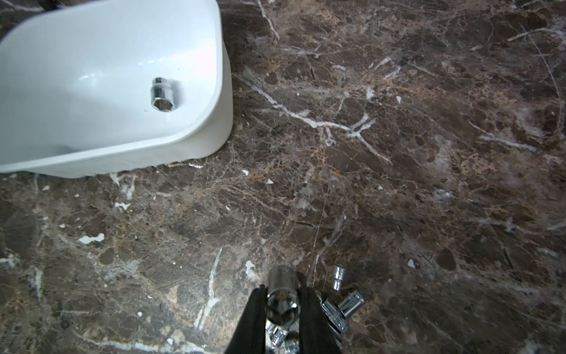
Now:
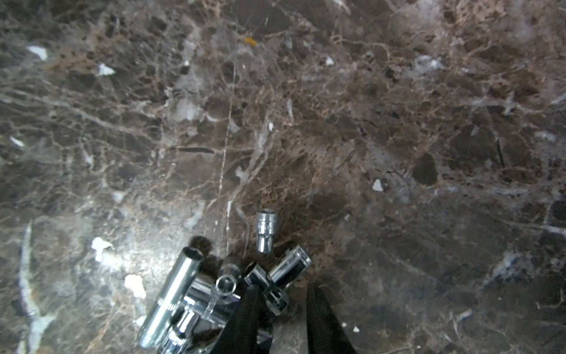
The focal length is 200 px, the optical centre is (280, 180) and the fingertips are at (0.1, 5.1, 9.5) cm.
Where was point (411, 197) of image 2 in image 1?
[436, 276]
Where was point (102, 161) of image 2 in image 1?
[259, 222]
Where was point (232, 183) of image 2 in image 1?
[321, 245]
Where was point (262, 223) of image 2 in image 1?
[336, 272]
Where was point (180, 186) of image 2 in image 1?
[293, 241]
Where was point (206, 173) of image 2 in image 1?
[307, 236]
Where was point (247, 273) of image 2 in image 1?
[323, 302]
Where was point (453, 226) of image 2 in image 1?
[473, 305]
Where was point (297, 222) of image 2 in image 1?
[356, 276]
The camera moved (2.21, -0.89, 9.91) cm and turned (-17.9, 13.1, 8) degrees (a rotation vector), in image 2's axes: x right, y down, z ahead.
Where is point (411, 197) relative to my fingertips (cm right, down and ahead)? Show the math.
Same point in image 1: (436, 276)
Lens distortion: small
With the camera's turn undone = (436, 276) rotated by (17.9, -13.1, -8) degrees = (370, 185)
Shift in x = 370 - 411 = -41 px
Pixels from centre = 370 - 280 = 90 px
Depth = (focal length * move right - pixels from centre * move ahead) / shift = (200 * 2.21 - 90 * 9.91) / (-41) = (442 - 891.9) / (-41) = -449.9 / (-41) = 11.0 cm
Right of the camera: about 7.3 cm
Down from the camera: about 0.8 cm
Offset = (right, down, depth) - fingertips = (7.3, 0.8, 11.0) - (0.1, 5.1, 9.5) = (7.2, -4.3, 1.5) cm
Between the fingers? no
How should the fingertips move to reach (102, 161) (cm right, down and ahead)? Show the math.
Same point in image 1: (259, 222)
Lens distortion: small
With the camera's turn undone = (259, 222) rotated by (17.9, -13.1, -8) degrees = (213, 165)
Shift in x = 213 - 102 = 111 px
Pixels from centre = 213 - 280 = -67 px
Depth = (focal length * move right - pixels from centre * move ahead) / shift = (200 * 2.21 - (-67) * 9.91) / 111 = (442 - (-663.97)) / 111 = 1105.97 / 111 = 10.0 cm
Right of the camera = (x - centre x) * depth / focal length = (102 - 280) * 10.0 / 200 = -8.9 cm
Down from the camera = (y - centre y) * depth / focal length = (161 - 180) * 10.0 / 200 = -0.9 cm
Offset = (right, down, depth) - fingertips = (-8.9, -0.9, 10.0) - (0.1, 5.1, 9.5) = (-9.0, -6.0, 0.5) cm
Between the fingers? no
